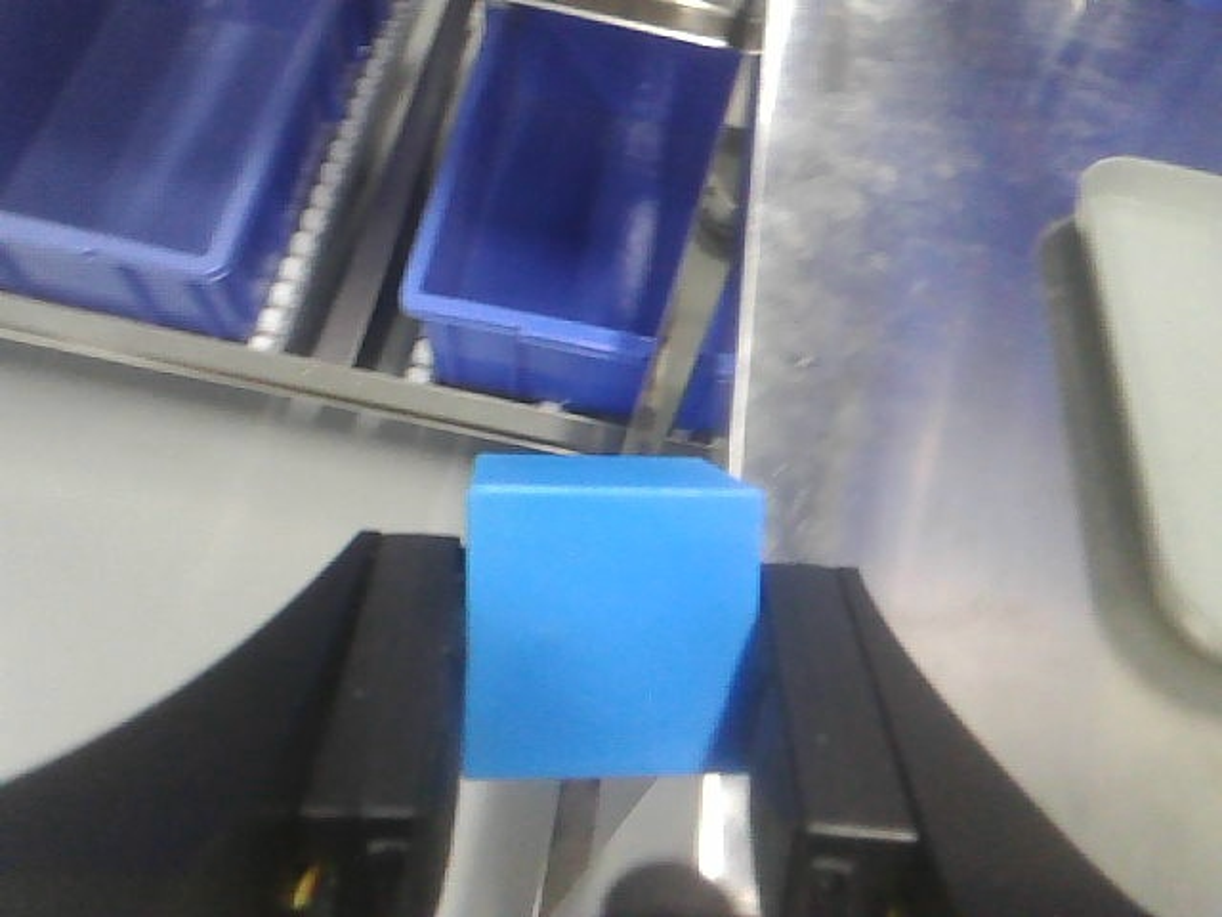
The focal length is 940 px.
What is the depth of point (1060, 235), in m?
0.421
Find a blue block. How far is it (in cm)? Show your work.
Pixel: (613, 568)
Opposite edges: (611, 775), (616, 458)
Size in pixels = √((616 - 611)² + (775 - 458)²) = 317 px
Physical size ≈ 3.7 cm
Depth = focal length · physical size / size in pixels = 940 · 3.7 / 317 = 11.0 cm
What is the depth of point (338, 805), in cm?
7.2
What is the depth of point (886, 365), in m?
0.357
